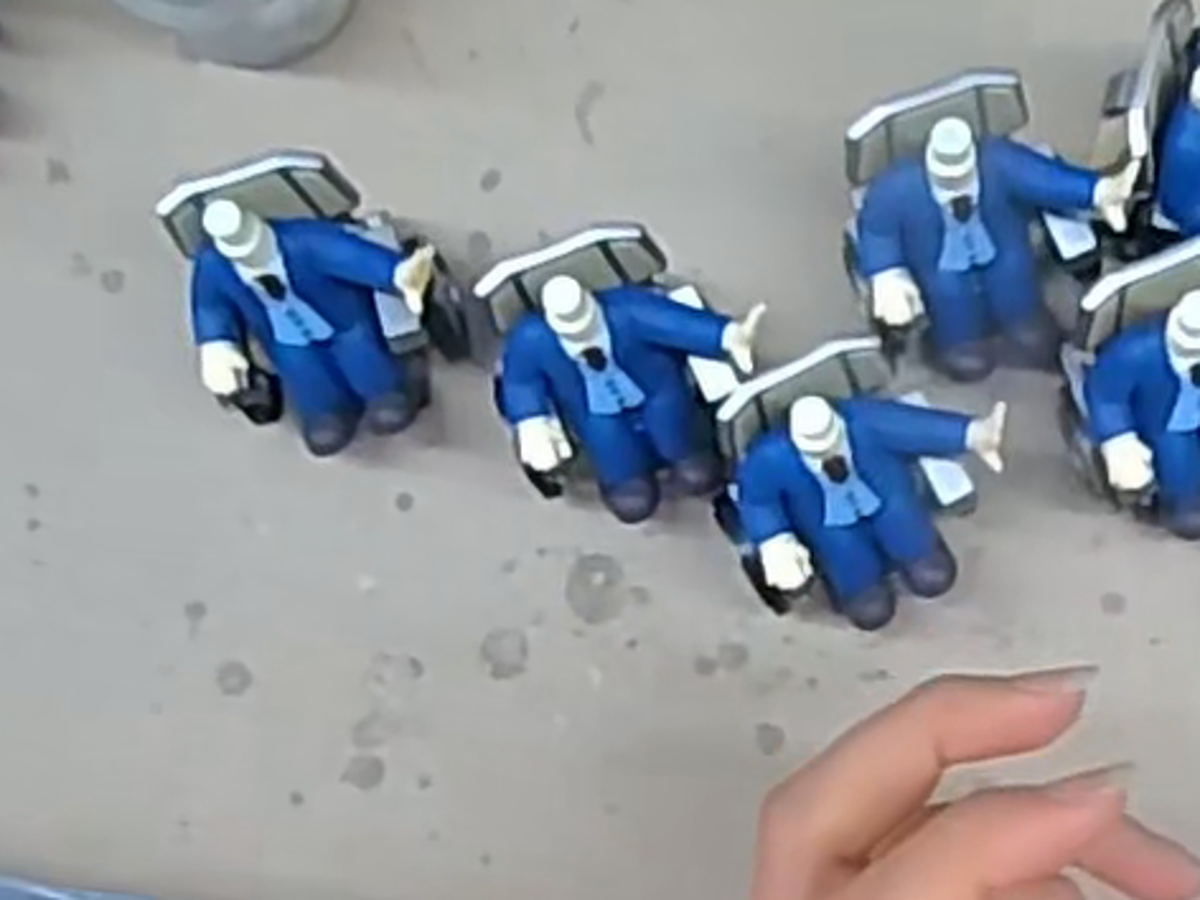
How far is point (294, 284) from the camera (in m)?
0.309
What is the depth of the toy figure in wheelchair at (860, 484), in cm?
32.2
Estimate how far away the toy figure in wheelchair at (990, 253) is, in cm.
32.7
